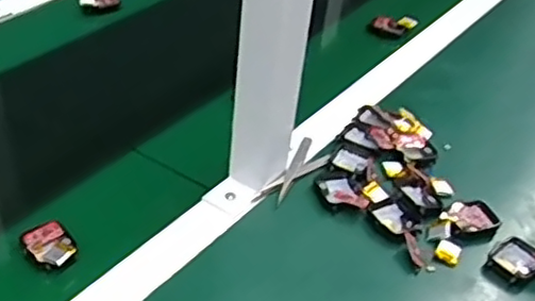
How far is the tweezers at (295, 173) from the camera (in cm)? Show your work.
Edge pixels: (308, 137), (254, 201)
Real span across the view ≈ 8.0 cm
Apparent span = √((308 - 254)² + (201 - 137)²) = 84 px
Focal length ≈ 670 px
Distance from the camera = focal length × real span / apparent span = 670 × 8.0 / 84 = 63.8 cm
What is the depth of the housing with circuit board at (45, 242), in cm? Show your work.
Edge pixels: (28, 257), (71, 235)
Real span across the view ≈ 3.9 cm
Apparent span = √((71 - 28)² + (257 - 235)²) = 48 px
Distance from the camera = focal length × real span / apparent span = 670 × 3.9 / 48 = 54.4 cm
